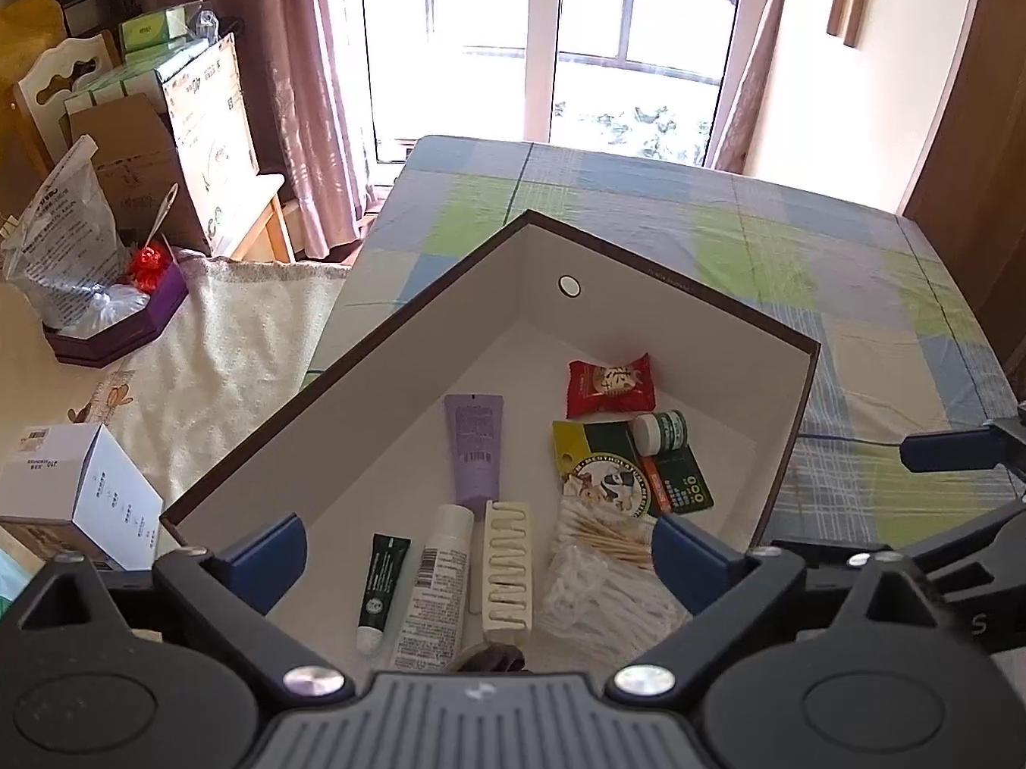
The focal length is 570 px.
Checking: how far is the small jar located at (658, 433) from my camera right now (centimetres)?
It's about 40.2 cm away.
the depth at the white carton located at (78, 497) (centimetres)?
48.0 cm from the camera.
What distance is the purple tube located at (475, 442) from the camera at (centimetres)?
About 40.1 cm.
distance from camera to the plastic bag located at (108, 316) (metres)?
0.834 m, roughly.
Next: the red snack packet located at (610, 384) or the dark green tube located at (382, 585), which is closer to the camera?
It's the dark green tube.
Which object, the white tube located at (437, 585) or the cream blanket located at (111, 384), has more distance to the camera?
I think the cream blanket.
